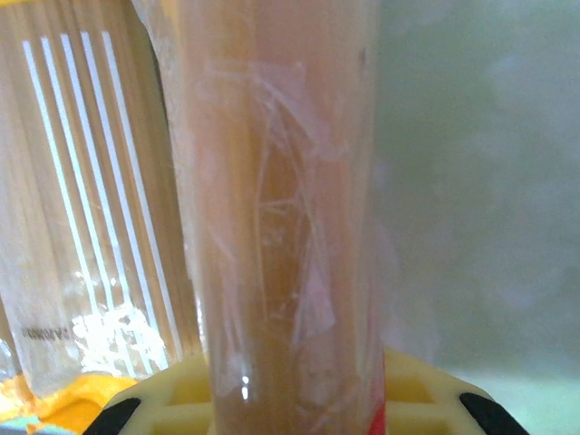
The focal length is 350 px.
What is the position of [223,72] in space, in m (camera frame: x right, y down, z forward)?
(-0.011, -0.023, 0.056)

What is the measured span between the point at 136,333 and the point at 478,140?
11.9 centimetres

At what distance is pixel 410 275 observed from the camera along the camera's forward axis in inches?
4.32

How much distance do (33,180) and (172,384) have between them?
8.4cm

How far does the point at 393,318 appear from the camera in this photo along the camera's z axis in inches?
4.47

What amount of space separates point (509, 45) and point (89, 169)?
12.4cm

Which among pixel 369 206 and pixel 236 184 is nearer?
pixel 236 184

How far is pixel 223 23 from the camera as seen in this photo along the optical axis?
5.6cm

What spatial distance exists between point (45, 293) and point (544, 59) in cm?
16.3

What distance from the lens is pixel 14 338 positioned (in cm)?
13.0

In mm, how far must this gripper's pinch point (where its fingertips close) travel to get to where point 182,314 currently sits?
47

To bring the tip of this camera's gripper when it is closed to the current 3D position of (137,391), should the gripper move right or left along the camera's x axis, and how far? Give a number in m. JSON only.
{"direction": "left", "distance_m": 0.030}

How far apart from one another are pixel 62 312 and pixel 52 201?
3.6cm

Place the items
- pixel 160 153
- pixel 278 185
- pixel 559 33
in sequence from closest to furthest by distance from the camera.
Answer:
pixel 278 185, pixel 559 33, pixel 160 153

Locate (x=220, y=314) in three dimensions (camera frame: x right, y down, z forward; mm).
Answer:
(-12, 16, 57)

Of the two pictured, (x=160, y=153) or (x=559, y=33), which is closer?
(x=559, y=33)

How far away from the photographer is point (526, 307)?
102 mm

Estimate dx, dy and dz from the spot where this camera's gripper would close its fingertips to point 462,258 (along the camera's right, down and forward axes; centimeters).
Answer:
(4.9, -2.4, 1.2)

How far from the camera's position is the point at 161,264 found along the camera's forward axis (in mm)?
115

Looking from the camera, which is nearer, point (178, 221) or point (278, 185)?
point (278, 185)

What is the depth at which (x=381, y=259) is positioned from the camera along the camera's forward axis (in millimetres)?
111

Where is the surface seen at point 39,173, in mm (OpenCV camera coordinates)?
(-78, -14, 108)

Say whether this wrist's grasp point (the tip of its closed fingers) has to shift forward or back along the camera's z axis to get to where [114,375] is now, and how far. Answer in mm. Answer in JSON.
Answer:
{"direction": "forward", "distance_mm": 24}

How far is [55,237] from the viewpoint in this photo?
110mm

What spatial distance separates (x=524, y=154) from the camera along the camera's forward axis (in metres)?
0.095

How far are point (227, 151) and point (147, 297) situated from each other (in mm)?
77

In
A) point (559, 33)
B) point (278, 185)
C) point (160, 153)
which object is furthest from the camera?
point (160, 153)
